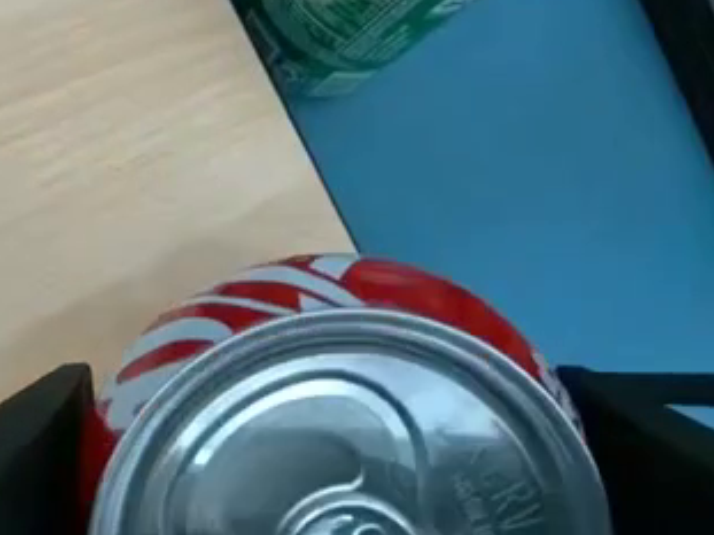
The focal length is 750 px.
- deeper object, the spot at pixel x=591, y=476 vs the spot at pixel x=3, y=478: The spot at pixel x=591, y=476
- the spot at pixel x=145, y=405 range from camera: 7.9 centimetres
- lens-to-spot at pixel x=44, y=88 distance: 19.4 centimetres
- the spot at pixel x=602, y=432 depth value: 9.4 centimetres
